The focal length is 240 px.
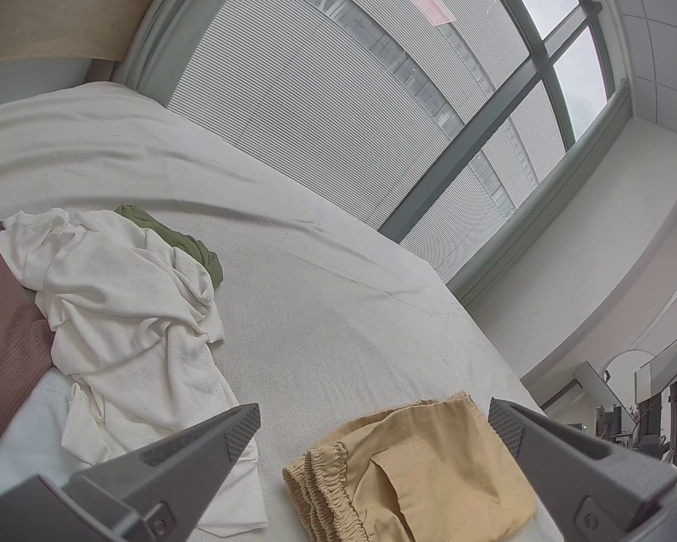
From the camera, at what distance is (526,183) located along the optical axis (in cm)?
145.8

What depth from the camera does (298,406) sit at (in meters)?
0.250

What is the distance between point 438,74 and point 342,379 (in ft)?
4.858

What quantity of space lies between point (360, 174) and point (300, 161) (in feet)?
1.103

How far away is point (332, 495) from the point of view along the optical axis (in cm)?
14.7

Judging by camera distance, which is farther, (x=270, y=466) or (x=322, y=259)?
(x=322, y=259)

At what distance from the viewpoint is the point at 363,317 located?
48.6 cm

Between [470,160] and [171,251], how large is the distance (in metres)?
1.549

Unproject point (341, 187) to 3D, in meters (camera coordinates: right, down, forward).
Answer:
(0.011, -0.454, 1.292)

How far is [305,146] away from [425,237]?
930mm

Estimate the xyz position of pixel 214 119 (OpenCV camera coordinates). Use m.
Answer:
(-0.547, -0.654, 0.914)

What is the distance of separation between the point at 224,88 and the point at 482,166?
1.459 meters

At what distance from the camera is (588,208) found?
1.329 metres

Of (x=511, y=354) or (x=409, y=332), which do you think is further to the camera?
(x=511, y=354)

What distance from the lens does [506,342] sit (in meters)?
1.616

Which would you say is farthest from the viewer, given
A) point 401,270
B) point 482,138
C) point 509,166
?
point 509,166

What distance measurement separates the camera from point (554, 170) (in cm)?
132.9

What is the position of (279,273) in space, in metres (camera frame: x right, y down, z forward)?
(-0.103, 0.004, 0.428)

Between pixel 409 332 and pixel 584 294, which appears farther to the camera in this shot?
pixel 584 294

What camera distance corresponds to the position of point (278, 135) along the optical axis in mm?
1047

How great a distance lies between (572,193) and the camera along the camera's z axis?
142.3 centimetres

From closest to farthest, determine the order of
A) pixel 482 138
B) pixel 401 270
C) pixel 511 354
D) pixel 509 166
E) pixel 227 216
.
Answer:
pixel 227 216, pixel 401 270, pixel 482 138, pixel 509 166, pixel 511 354

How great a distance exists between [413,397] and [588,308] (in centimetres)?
183.9
